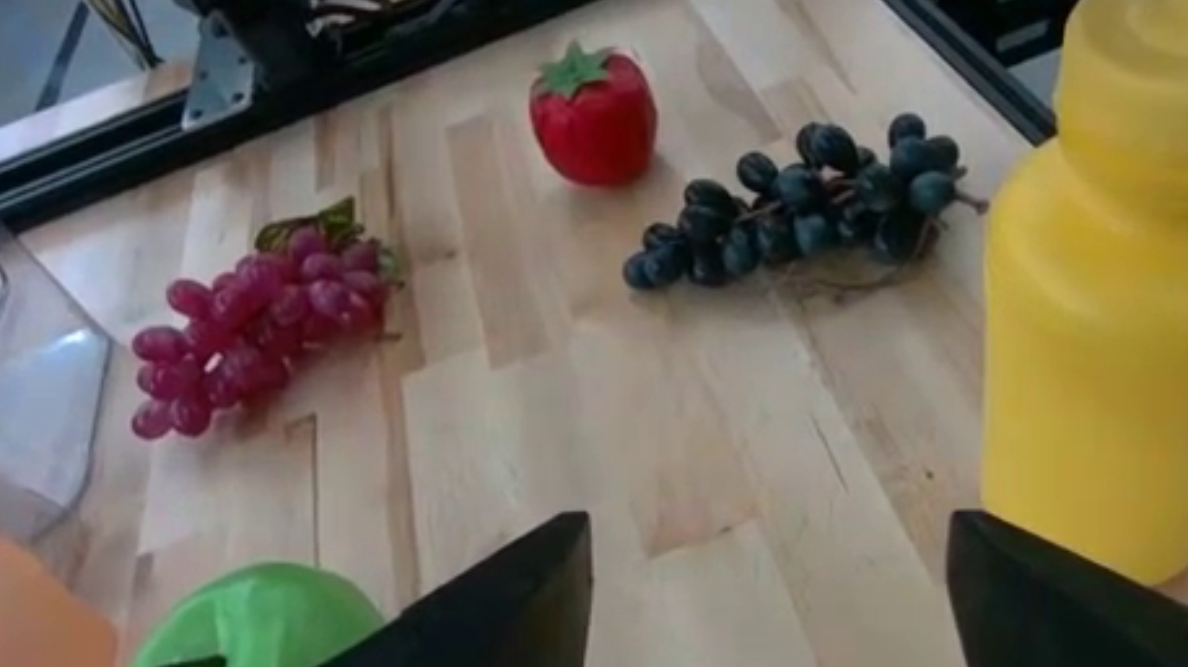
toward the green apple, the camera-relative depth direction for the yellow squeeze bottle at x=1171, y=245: farther
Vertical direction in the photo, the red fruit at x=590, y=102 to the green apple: down.
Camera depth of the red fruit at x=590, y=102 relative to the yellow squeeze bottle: farther.
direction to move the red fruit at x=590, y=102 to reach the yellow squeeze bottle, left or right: right
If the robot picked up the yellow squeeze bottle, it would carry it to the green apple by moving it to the left in the frame.
